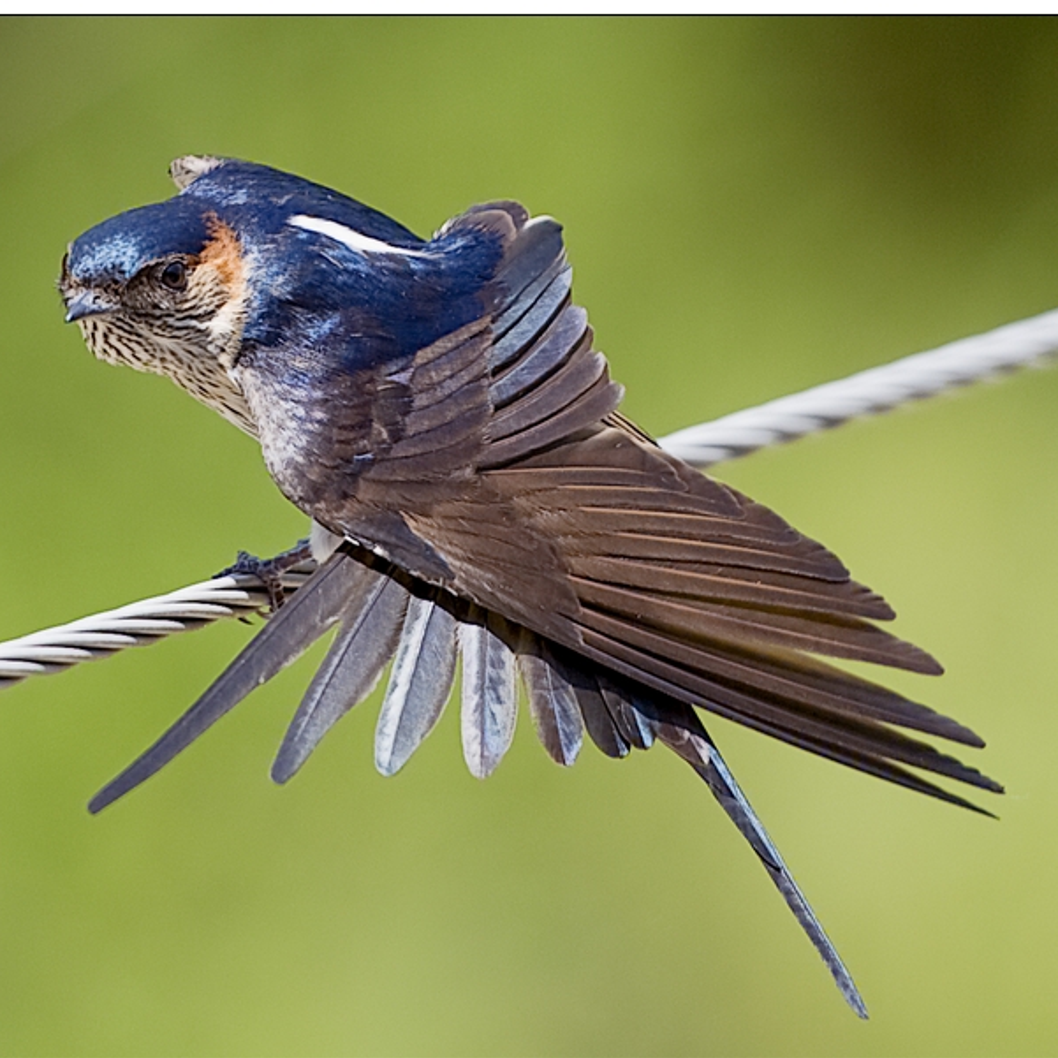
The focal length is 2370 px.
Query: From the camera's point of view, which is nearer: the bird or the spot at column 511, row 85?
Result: bird
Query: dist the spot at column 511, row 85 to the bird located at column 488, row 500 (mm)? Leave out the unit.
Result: 148
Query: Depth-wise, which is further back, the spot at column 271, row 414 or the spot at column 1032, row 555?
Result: spot at column 1032, row 555
